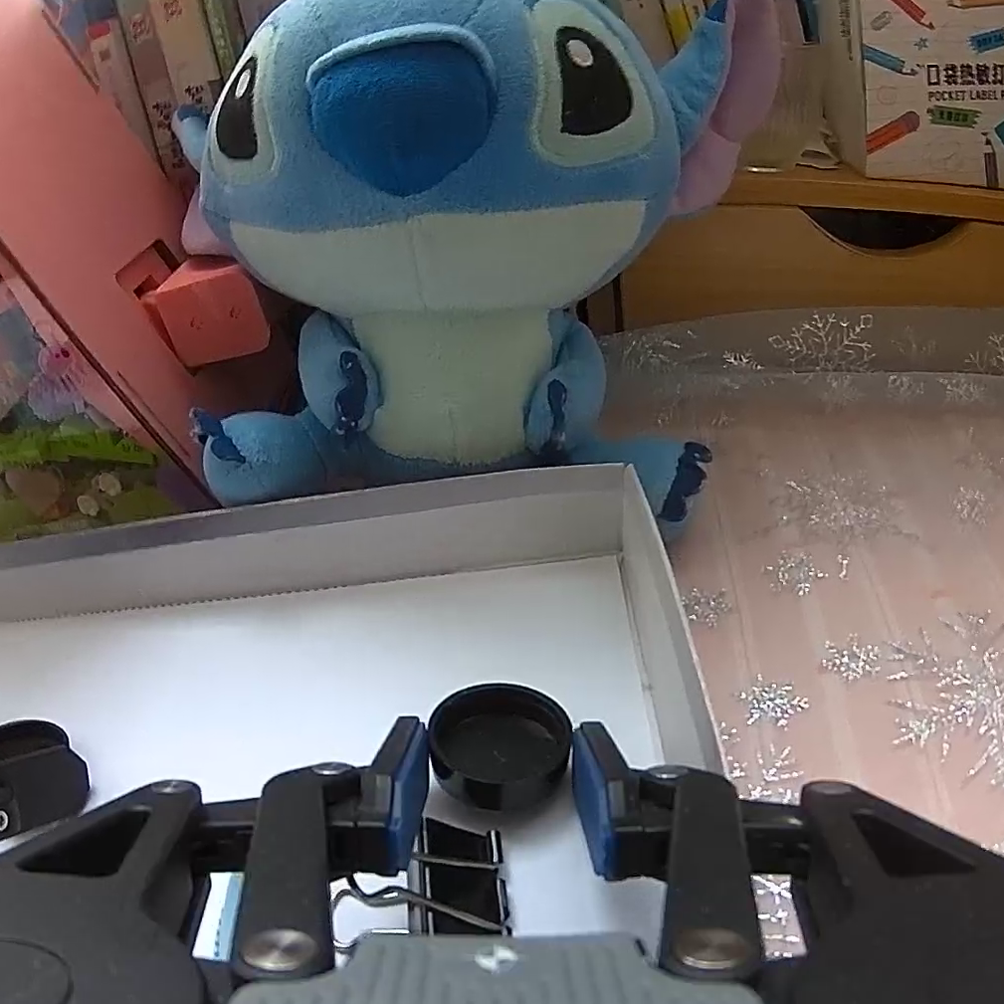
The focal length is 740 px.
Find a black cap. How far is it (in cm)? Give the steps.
Position in the image: (499, 739)
Edges: (500, 684), (500, 810)
Span in the image = 810 - 684 = 126 px
True span ≈ 2.8 cm
Depth = focal length · true span / span in the image = 740 · 2.8 / 126 = 16.4 cm
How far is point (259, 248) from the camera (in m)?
0.196
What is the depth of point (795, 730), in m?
0.173
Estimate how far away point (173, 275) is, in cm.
24.1
